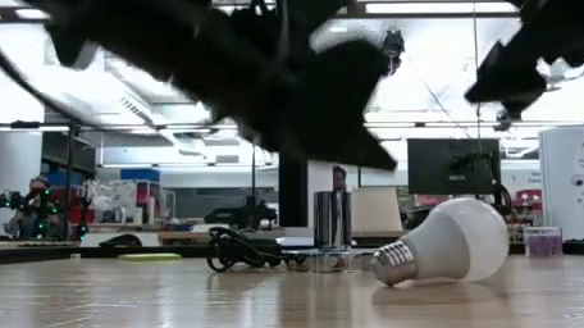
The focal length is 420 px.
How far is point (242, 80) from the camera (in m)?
0.234
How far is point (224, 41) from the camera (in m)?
0.228
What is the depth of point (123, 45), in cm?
22.3
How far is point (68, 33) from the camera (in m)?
0.218
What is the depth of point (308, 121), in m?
0.180
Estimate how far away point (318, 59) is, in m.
0.190
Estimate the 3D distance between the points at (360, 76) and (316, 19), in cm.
8.0
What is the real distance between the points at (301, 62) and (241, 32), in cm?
3.7
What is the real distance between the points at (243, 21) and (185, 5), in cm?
3.4
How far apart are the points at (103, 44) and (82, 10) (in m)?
0.019
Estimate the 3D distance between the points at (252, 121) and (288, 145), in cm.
5.7
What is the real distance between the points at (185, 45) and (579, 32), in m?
0.261
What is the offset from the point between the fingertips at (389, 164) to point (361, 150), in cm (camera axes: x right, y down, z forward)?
-2.3, -0.8, -2.2
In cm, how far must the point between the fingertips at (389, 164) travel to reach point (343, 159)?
4.6
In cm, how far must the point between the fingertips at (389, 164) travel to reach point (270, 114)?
10.0
